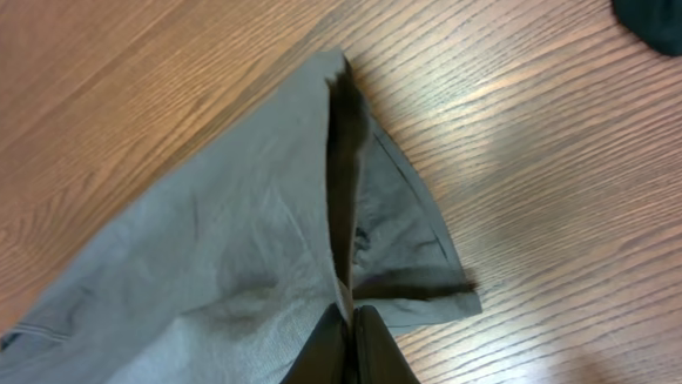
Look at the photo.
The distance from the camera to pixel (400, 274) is 34.9 centimetres.
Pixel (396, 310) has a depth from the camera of 35.0 centimetres.
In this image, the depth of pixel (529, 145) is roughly 30.5 centimetres.
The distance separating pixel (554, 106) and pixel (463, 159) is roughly 8.1 centimetres.
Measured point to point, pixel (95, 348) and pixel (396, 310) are 38.9 centimetres apart.
